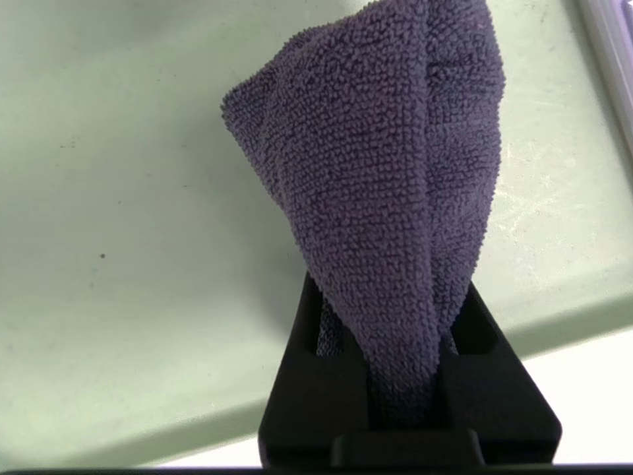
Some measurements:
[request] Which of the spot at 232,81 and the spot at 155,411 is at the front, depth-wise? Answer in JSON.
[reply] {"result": "spot at 232,81"}
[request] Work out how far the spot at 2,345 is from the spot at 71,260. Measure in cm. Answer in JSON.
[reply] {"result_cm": 4.8}
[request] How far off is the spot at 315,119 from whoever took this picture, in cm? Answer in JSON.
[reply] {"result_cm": 7.3}
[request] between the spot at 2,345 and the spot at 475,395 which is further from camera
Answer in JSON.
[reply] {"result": "spot at 2,345"}
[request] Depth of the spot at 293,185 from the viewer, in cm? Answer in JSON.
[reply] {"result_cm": 7.8}
